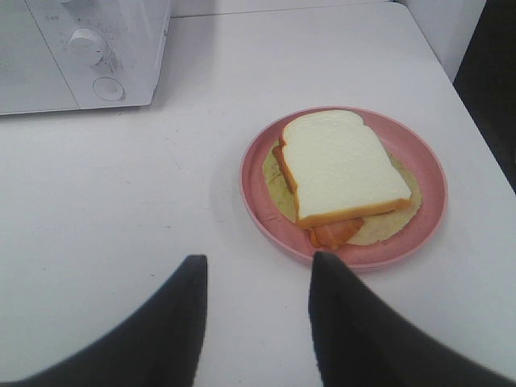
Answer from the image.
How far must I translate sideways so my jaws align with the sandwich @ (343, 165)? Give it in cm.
It's 9.0 cm to the right.

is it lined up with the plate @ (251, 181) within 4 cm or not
no

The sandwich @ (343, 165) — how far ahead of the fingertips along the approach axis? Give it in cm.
27.3 cm.

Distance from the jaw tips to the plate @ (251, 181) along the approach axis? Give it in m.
It's 0.304 m.

